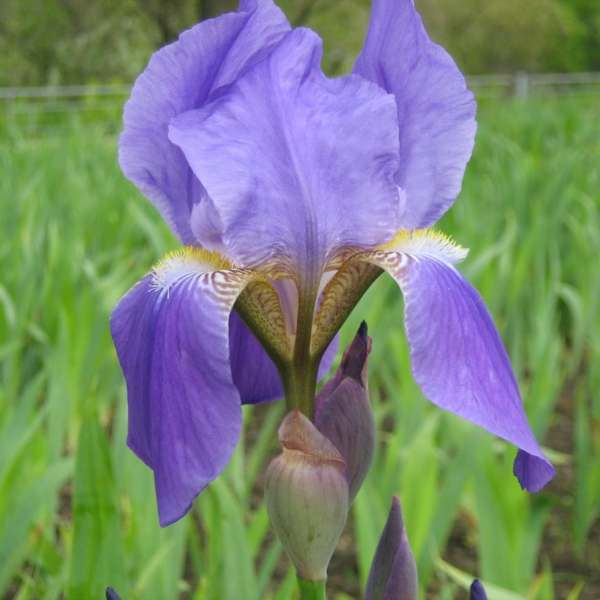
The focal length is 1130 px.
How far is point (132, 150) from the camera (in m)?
0.294
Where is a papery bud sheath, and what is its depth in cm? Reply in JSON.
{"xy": [307, 496], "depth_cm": 26.3}
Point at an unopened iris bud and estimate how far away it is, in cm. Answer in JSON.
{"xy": [350, 411], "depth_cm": 28.0}
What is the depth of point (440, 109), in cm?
28.9
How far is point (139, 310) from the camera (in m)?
0.282
